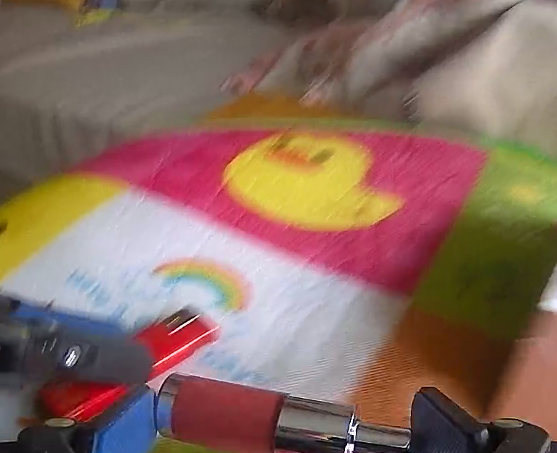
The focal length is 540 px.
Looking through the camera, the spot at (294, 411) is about 12.7 cm away.
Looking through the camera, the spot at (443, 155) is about 40.6 cm away.
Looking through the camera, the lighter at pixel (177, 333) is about 22.7 cm away.
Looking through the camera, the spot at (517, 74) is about 40.5 cm away.
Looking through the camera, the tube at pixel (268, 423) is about 12.4 cm away.
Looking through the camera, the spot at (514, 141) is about 43.8 cm away.
